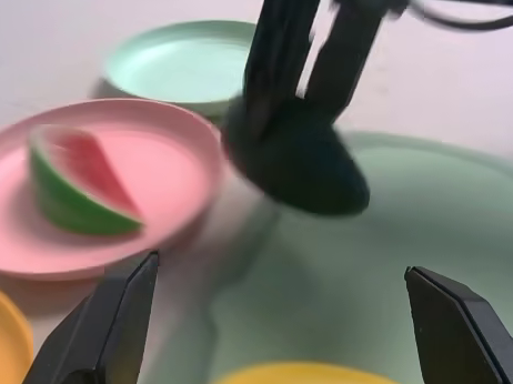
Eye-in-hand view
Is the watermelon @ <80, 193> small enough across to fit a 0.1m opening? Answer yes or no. yes
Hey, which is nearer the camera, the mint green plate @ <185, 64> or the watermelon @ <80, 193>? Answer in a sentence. Measured from the camera, the closer of the mint green plate @ <185, 64> and the watermelon @ <80, 193> is the watermelon.
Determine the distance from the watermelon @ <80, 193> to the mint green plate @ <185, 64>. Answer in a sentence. The actual distance between the watermelon @ <80, 193> and the mint green plate @ <185, 64> is close to 251mm.
